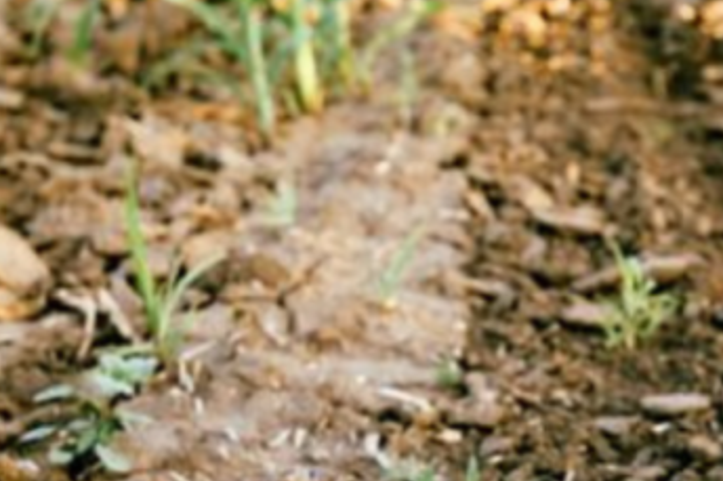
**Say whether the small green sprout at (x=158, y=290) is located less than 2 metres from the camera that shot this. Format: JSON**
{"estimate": true}

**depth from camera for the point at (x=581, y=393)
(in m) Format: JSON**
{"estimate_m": 1.626}

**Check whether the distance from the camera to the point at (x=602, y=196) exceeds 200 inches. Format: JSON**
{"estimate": false}

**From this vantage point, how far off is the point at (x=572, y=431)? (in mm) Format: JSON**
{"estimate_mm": 1572}

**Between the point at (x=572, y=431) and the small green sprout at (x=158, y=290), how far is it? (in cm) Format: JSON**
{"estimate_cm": 29.1}

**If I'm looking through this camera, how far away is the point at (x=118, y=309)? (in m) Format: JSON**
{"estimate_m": 1.663}

